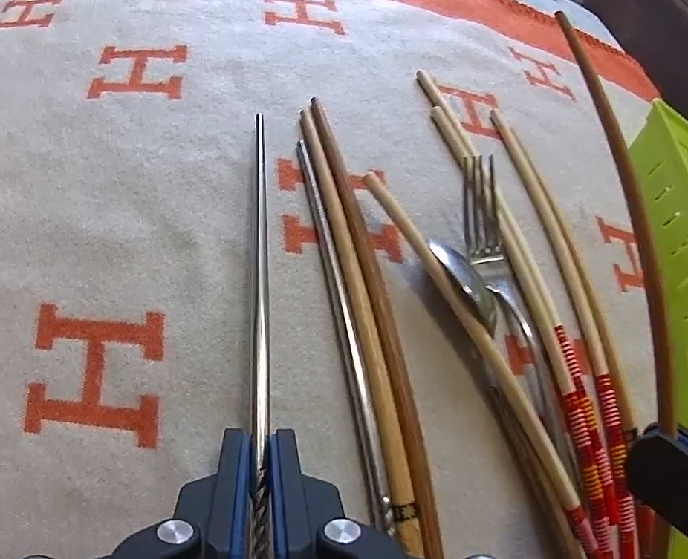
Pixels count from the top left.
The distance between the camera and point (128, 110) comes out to 18 centimeters.
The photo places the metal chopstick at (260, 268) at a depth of 16 centimeters.
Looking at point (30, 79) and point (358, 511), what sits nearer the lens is point (358, 511).
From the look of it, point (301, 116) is 20 centimeters from the camera.
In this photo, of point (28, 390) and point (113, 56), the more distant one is point (113, 56).
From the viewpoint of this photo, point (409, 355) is 16 centimeters away.
